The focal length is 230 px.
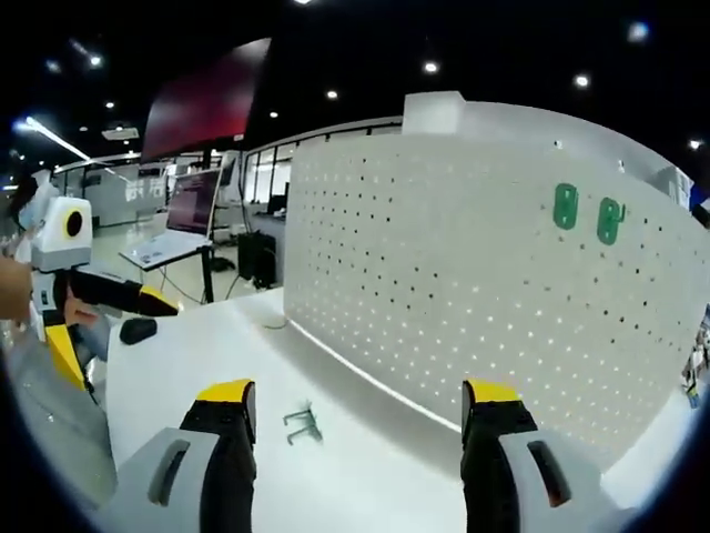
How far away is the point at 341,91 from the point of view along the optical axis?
9.773 feet

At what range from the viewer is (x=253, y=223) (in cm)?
268.7

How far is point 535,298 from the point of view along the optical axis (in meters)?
0.19

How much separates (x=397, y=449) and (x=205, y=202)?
0.80 metres

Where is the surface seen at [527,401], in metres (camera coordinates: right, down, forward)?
(0.200, 0.150, 0.193)

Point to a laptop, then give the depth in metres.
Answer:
[166,244], 0.573 metres

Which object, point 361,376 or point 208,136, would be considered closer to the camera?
point 361,376

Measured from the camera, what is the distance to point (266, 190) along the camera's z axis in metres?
5.42

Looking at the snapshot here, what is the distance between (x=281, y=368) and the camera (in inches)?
14.17

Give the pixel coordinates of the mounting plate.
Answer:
(488,278)

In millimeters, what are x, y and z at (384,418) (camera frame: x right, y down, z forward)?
(37, 202, 287)

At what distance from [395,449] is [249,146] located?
23.288 ft

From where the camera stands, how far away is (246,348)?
39.0 cm

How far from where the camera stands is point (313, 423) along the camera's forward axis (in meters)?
0.26

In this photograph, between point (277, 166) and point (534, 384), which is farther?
point (277, 166)

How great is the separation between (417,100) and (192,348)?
311.3 cm

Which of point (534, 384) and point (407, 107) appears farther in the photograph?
point (407, 107)

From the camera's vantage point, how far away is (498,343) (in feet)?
0.72

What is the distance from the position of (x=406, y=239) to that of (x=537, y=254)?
155mm
